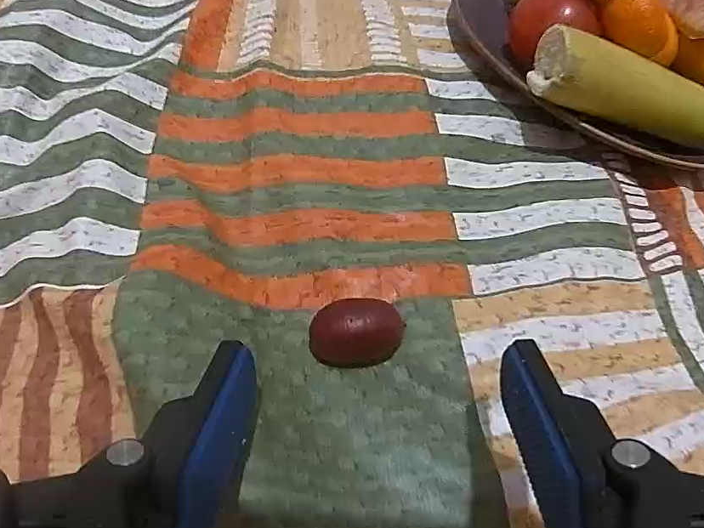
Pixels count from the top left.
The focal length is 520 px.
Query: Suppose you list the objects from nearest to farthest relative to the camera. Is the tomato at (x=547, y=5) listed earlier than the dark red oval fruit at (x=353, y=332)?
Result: No.
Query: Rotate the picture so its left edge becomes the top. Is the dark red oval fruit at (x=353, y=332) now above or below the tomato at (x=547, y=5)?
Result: Above.
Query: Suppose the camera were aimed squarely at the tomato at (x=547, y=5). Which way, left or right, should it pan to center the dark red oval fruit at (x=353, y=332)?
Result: Left.
